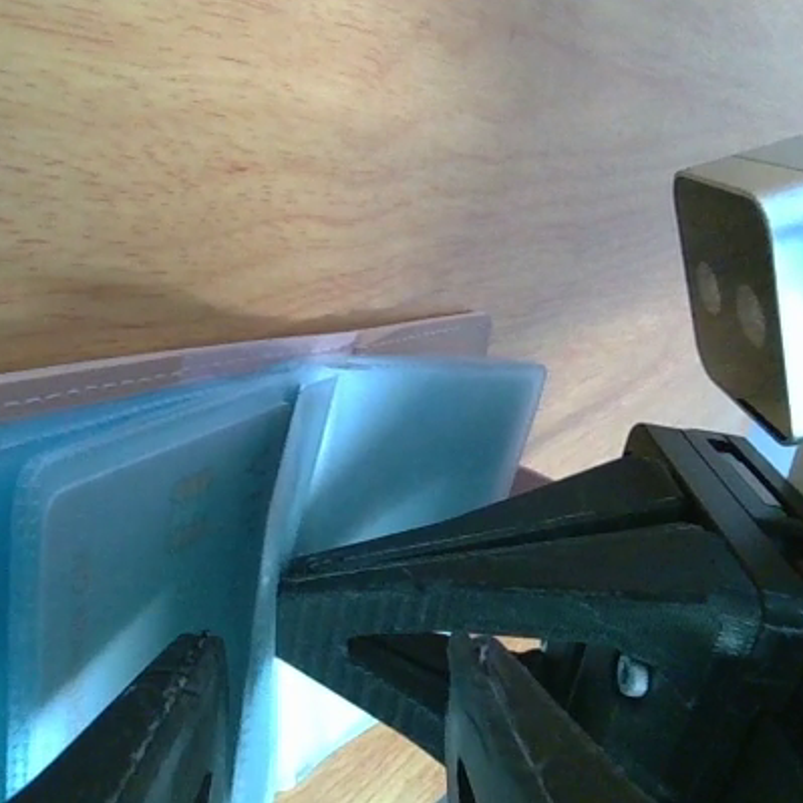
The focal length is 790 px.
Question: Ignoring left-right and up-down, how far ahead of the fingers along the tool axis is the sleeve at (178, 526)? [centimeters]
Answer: 2.1 centimeters

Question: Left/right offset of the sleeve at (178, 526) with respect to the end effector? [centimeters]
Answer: left 2.3 centimeters

